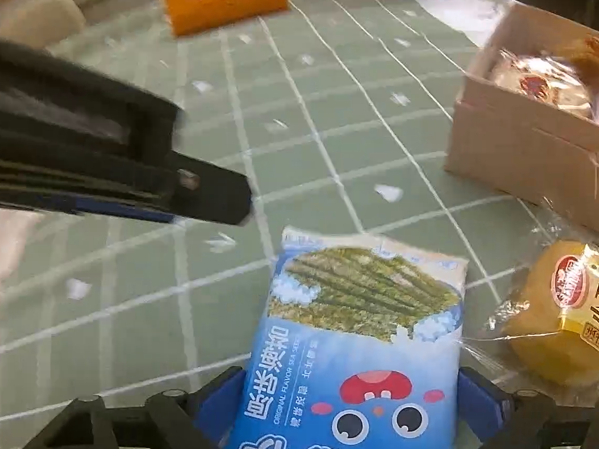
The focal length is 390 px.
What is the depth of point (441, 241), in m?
0.202
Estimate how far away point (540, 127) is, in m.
0.173
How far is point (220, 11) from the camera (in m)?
0.381
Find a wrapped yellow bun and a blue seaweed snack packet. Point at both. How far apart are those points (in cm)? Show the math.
Wrapped yellow bun: pixel (579, 318), depth ≈ 13.6 cm
Blue seaweed snack packet: pixel (344, 366), depth ≈ 13.0 cm
Gap across the image ≈ 9.5 cm
Depth gap = 13.6 - 13.0 = 0.6 cm
Distance = √(gap across the image² + depth gap²) = √(9.5² + 0.6²) = 9.5 cm
